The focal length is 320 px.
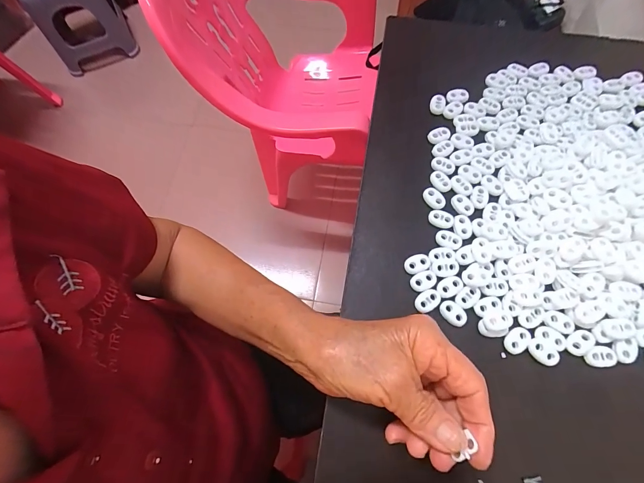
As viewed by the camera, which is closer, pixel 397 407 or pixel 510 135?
pixel 397 407

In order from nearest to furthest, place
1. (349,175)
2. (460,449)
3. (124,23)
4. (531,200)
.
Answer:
(460,449) → (531,200) → (349,175) → (124,23)

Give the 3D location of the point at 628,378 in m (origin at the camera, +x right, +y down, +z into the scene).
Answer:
(0.231, 0.103, 0.242)

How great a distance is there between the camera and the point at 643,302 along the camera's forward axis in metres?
0.254

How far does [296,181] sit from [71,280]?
0.987m

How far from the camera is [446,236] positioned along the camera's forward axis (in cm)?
28.3

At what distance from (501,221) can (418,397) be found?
17.9 centimetres

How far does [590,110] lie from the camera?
32.5 cm

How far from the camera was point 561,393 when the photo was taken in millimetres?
241

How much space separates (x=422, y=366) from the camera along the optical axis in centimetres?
19.0

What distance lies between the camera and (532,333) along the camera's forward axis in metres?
0.254

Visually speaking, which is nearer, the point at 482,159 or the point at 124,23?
the point at 482,159

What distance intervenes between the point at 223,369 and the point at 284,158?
73.5 cm

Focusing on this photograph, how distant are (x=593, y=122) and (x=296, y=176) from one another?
0.915 meters

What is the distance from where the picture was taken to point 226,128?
5.227 feet

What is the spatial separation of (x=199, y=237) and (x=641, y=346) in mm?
384

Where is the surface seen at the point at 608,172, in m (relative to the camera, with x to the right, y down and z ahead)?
(0.246, -0.060, 0.276)

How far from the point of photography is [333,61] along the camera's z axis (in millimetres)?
994

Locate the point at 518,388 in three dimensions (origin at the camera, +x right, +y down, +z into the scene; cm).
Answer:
(15.0, 11.2, 24.5)

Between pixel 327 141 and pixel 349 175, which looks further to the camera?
pixel 349 175

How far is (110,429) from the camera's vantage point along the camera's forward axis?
0.197 meters

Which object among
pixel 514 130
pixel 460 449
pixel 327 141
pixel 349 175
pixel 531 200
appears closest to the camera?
pixel 460 449

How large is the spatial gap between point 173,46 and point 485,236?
0.615 m
